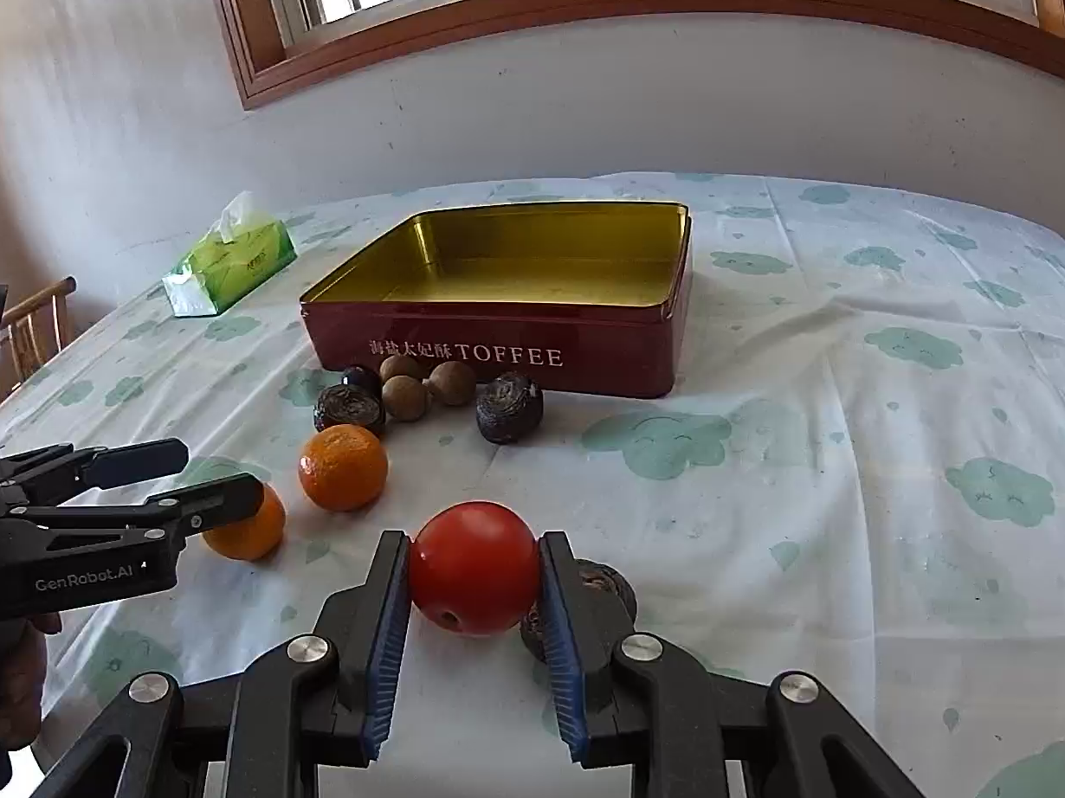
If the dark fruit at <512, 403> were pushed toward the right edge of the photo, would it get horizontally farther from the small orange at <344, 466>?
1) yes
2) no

1) yes

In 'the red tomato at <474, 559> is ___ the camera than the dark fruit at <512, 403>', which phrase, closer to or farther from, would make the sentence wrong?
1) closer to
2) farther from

2) farther from

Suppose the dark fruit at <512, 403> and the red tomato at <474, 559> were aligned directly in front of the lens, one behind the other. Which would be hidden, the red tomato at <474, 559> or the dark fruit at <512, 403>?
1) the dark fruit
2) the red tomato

1) the dark fruit

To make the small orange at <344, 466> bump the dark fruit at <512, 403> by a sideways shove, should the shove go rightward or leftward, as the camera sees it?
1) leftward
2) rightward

2) rightward

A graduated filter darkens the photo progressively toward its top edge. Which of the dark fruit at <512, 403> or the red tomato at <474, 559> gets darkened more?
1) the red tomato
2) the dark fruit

2) the dark fruit

